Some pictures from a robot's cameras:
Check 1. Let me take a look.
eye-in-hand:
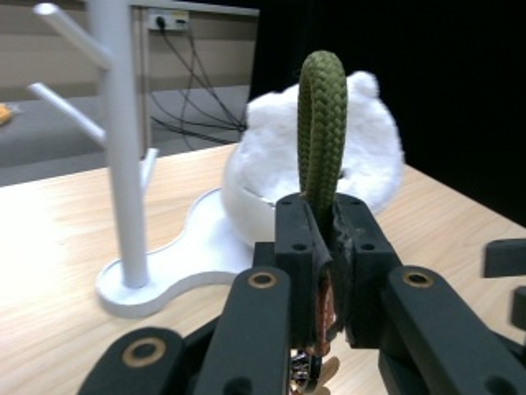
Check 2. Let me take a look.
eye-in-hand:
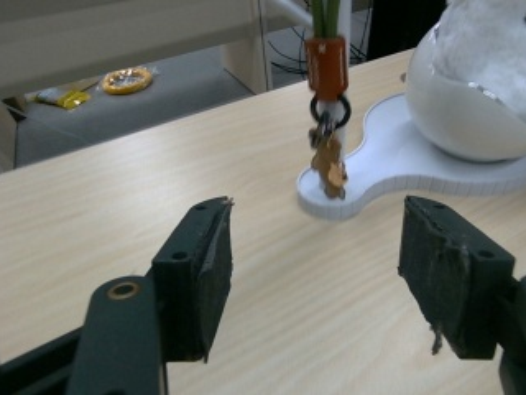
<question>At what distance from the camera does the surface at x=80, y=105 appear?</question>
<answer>roughly 197.2cm</answer>
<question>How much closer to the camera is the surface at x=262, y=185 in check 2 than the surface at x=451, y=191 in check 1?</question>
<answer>20.8cm</answer>
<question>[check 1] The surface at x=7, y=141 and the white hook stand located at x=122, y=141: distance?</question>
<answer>roughly 189.6cm</answer>
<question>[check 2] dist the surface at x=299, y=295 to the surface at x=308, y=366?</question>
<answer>roughly 4.6cm</answer>
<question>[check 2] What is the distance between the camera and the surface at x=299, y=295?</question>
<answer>roughly 23.4cm</answer>
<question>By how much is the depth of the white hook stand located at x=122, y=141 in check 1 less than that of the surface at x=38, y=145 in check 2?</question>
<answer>147.7cm</answer>
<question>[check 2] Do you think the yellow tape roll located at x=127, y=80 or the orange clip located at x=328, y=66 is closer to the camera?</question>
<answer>the orange clip</answer>
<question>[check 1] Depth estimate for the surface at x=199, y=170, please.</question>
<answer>roughly 49.0cm</answer>
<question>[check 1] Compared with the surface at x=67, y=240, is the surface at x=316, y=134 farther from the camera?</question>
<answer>no</answer>
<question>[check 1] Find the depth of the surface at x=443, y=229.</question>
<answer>roughly 44.4cm</answer>
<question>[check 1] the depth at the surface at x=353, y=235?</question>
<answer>roughly 8.4cm</answer>
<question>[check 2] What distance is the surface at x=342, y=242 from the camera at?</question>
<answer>roughly 26.3cm</answer>
